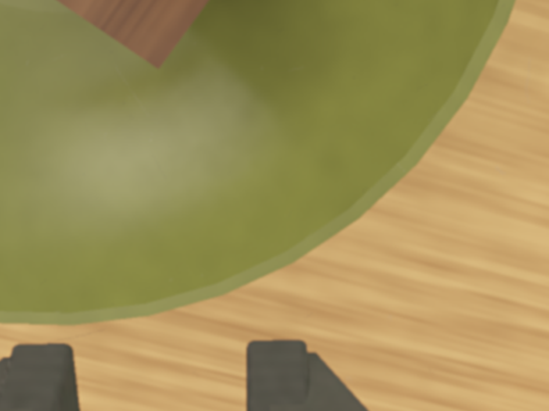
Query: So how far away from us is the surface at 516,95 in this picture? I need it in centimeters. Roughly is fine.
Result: 26 centimeters.
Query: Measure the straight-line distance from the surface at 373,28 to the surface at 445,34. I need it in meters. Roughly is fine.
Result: 0.02 meters.
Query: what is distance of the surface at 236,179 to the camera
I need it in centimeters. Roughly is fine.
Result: 24 centimeters.
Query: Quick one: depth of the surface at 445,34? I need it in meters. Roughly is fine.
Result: 0.21 meters.
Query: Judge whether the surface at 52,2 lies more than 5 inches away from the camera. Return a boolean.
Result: True
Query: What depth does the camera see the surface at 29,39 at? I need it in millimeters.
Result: 246 millimeters.
